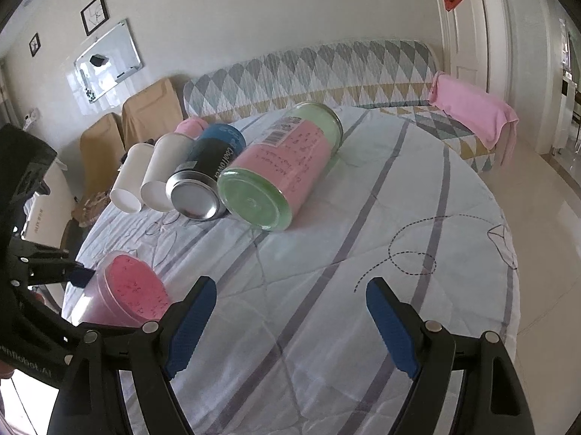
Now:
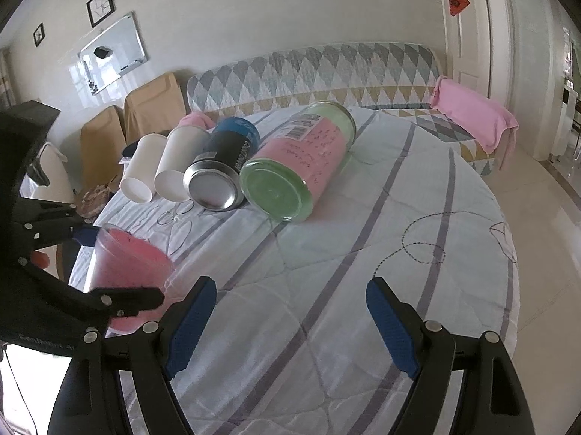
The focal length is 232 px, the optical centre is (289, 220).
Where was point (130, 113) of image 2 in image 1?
[128, 120]
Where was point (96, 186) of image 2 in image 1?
[97, 193]
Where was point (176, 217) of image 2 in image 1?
[162, 228]
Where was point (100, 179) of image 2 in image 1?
[101, 186]
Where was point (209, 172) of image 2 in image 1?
[190, 183]
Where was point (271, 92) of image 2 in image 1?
[268, 94]
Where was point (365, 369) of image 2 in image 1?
[341, 391]
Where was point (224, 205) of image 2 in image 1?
[206, 215]
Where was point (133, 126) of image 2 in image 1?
[131, 133]
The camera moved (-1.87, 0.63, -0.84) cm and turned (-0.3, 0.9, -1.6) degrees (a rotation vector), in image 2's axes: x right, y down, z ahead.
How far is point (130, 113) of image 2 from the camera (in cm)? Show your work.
Same point in image 1: (128, 120)
Lens distortion: too large to triangulate
Depth ≈ 119.7 cm
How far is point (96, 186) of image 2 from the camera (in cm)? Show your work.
Same point in image 1: (97, 193)
Lens distortion: too large to triangulate
Depth ≈ 137.5 cm
